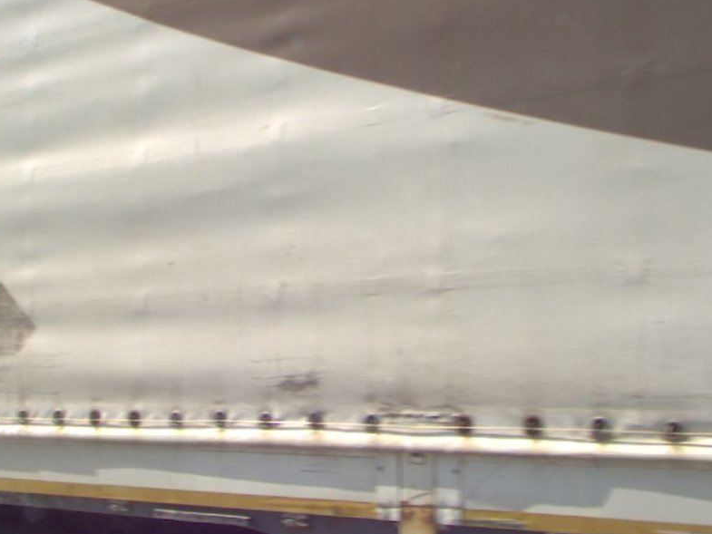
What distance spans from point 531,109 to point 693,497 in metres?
1.20

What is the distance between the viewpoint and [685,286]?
2612 mm

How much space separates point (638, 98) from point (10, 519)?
3289 millimetres

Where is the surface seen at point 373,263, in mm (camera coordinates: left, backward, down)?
(-54, -3019, -9)

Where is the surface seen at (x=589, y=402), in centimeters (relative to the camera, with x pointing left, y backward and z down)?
(-69, -271, 39)

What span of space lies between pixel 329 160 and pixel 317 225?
0.70 feet

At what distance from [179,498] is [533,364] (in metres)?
1.39

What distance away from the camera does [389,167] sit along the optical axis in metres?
3.03

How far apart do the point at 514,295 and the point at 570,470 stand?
0.54 m

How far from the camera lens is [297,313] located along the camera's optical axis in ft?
10.2

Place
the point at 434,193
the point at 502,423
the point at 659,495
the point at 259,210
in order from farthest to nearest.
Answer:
the point at 259,210 → the point at 434,193 → the point at 502,423 → the point at 659,495

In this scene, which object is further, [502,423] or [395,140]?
[395,140]

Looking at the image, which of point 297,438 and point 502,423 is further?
point 297,438

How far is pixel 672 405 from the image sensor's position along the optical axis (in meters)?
2.61

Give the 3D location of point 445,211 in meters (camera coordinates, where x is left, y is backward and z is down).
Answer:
(-0.28, -2.95, -0.17)

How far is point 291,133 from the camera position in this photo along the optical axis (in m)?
3.21

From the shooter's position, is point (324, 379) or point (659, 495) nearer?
point (659, 495)

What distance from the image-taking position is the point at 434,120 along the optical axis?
9.85 feet

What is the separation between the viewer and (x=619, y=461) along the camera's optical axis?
8.58 ft

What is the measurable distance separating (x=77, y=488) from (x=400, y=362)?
146 centimetres

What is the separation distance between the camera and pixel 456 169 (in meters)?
2.96

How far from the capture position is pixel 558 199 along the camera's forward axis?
2829 mm

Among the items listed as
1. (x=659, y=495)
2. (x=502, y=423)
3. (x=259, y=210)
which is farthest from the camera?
(x=259, y=210)
